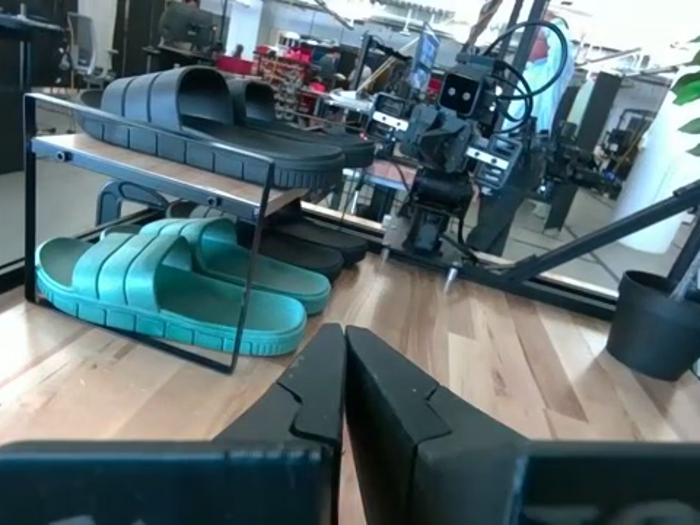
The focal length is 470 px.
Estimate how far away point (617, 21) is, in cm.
336.6
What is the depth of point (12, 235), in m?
2.392
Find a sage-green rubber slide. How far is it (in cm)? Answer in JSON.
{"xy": [121, 282], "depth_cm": 39.4}
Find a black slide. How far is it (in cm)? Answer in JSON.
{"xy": [177, 99], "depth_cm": 38.1}
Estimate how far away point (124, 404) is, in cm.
32.9
